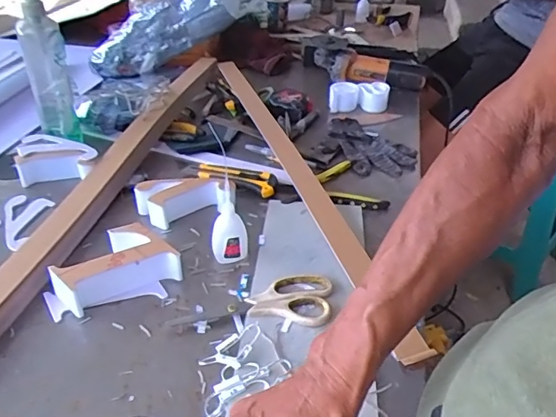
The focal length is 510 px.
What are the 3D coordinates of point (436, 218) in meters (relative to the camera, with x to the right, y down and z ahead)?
(0.115, 0.007, 0.367)

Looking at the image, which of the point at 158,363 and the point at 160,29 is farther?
the point at 160,29

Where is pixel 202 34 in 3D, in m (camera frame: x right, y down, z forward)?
(-0.170, -0.389, 1.130)

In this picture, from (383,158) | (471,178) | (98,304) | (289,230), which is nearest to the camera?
(471,178)

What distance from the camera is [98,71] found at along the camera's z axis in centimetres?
113.1

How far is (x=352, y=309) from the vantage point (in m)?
0.376

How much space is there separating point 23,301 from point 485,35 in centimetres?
134.4

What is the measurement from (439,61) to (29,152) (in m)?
1.295

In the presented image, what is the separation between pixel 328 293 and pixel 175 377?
0.642ft

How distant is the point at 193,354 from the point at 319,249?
0.748 feet

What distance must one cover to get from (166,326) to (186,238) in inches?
6.39

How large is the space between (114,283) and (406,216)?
352 mm

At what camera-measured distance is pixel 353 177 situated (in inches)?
32.74

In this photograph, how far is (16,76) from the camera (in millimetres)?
1005

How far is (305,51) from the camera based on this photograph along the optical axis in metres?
1.289

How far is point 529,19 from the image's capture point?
1325mm

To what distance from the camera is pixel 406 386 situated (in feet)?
1.660

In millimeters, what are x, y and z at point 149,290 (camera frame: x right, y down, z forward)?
(-153, 98, 604)

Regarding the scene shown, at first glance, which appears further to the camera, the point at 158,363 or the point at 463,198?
the point at 158,363

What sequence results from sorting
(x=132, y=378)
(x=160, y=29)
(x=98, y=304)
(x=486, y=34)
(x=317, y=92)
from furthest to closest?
(x=486, y=34)
(x=317, y=92)
(x=160, y=29)
(x=98, y=304)
(x=132, y=378)

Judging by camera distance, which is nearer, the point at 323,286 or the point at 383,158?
the point at 323,286

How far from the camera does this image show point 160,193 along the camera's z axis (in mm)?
696

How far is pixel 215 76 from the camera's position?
1139 millimetres
